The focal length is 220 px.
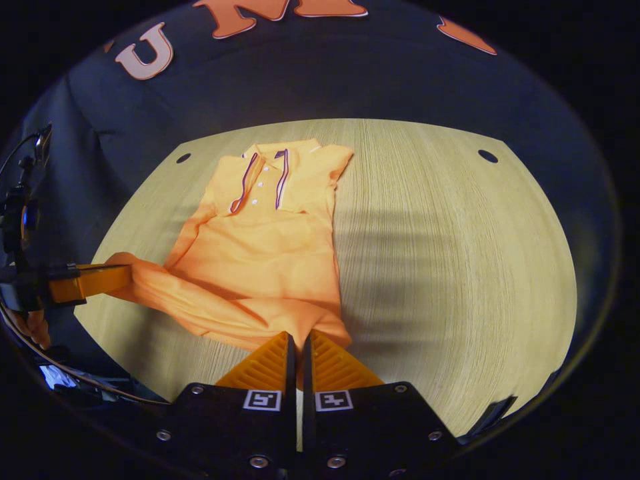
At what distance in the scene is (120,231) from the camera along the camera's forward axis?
14.29 inches

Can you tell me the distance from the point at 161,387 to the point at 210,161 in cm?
55.3

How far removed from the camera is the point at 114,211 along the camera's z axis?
661mm

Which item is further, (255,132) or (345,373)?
(255,132)

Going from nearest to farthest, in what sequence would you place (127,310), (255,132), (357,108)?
(127,310) < (357,108) < (255,132)

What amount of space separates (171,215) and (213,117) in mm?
414

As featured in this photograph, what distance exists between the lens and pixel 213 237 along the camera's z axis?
29.3 centimetres

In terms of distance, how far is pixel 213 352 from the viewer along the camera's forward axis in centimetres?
19.5

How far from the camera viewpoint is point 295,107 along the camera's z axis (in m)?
0.481

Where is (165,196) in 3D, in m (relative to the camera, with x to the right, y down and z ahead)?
(-0.364, -0.123, 0.405)

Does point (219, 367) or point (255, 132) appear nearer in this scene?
point (219, 367)

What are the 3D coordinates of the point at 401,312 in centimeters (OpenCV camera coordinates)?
(9.1, 8.7, 20.9)

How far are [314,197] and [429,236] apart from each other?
172 millimetres

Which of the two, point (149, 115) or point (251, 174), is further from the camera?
point (149, 115)

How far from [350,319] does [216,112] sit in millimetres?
700

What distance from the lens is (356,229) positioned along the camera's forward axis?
280 mm

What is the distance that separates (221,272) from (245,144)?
40.8cm

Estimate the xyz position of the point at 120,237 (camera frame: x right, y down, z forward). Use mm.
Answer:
(-480, -13, 350)

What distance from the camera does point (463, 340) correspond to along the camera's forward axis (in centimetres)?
17.5

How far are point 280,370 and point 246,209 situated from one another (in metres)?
0.284

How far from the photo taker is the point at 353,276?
0.242 m

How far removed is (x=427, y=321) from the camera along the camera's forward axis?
0.198 m

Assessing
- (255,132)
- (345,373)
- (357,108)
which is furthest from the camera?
(255,132)
